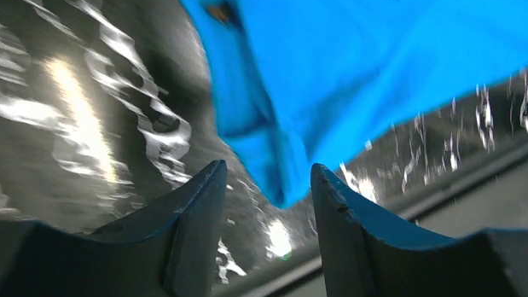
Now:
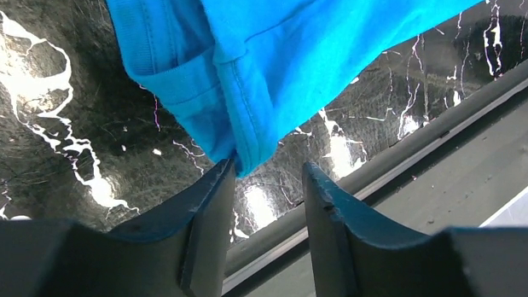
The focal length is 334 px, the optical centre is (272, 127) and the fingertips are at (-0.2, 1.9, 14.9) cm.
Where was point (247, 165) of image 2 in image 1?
[287, 200]
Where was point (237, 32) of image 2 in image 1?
[289, 113]
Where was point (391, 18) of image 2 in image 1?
[394, 103]
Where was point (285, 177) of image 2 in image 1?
[309, 212]
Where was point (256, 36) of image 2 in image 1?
[300, 115]
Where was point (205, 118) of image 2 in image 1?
[265, 167]
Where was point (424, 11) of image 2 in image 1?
[419, 99]
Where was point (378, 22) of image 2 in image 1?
[385, 106]
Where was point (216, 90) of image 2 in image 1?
[272, 149]
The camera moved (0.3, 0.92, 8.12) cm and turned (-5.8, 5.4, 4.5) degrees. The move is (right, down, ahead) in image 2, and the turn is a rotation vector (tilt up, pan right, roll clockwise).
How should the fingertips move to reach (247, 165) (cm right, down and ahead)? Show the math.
Same point in image 1: (287, 200)
Lens distortion: small
Without the rotation = (287, 200) rotated by (5.8, -5.4, -4.5) degrees = (260, 165)
Shift in x = 260 - 247 = 13 px
Pixels from centre = 260 - 272 = -12 px
Depth = (focal length * move right - pixels from centre * move ahead) / shift = (334 * 0.3 - (-12) * 8.12) / 13 = (100.2 - (-97.44)) / 13 = 197.64 / 13 = 15.2 cm
Right of the camera = (x - centre x) * depth / focal length = (247 - 272) * 15.2 / 334 = -1.1 cm
Down from the camera = (y - centre y) * depth / focal length = (165 - 127) * 15.2 / 334 = 1.7 cm
From the fingertips = (right, down, depth) - fingertips = (-1.1, 1.7, 15.2) - (-0.2, 1.9, 14.9) = (-0.9, -0.2, 0.3) cm
Between the fingers? yes
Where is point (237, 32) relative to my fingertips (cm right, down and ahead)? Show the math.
Same point in image 1: (289, 113)
Lens distortion: small
Without the rotation = (289, 113) rotated by (5.8, -5.4, -4.5) degrees = (255, 79)
Shift in y = 79 - 32 = 47 px
Pixels from centre = 79 - 127 = -48 px
Depth = (focal length * move down - pixels from centre * move ahead) / shift = (334 * 0.92 - (-48) * 8.12) / 47 = (307.28 - (-389.76)) / 47 = 697.04 / 47 = 14.8 cm
Right of the camera = (x - centre x) * depth / focal length = (237 - 272) * 14.8 / 334 = -1.6 cm
Down from the camera = (y - centre y) * depth / focal length = (32 - 127) * 14.8 / 334 = -4.2 cm
From the fingertips = (right, down, depth) - fingertips = (-1.6, -4.2, 14.8) - (-0.2, 1.9, 14.9) = (-1.4, -6.1, -0.1) cm
Between the fingers? no
